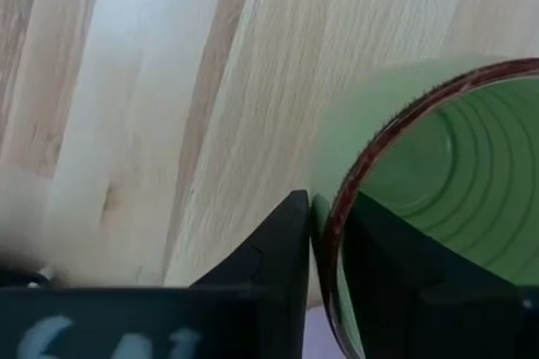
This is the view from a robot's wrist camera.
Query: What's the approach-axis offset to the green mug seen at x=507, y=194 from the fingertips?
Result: 32 mm forward.
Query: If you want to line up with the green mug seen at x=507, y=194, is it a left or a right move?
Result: From what I can see, right.
